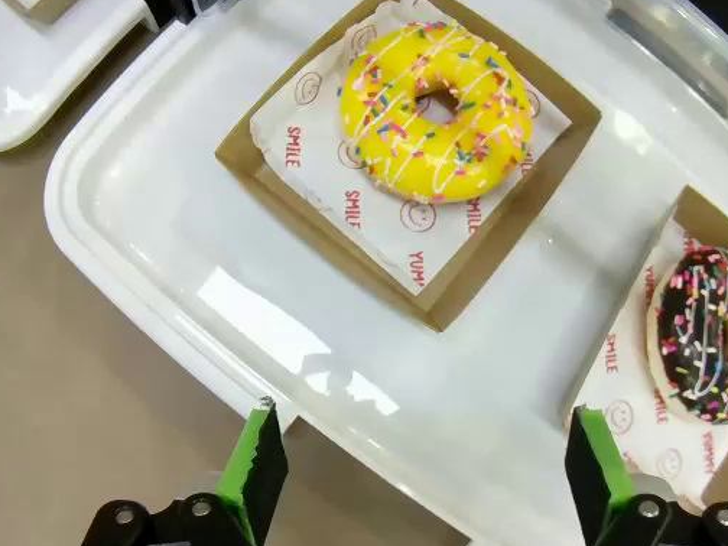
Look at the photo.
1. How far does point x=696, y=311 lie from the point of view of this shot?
Around 21.5 cm.
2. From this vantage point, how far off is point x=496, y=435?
Roughly 23.8 cm.
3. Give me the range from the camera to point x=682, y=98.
Estimated at 27.1 cm.
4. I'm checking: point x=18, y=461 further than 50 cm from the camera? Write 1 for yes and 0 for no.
0
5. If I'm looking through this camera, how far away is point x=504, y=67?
About 23.6 cm from the camera.
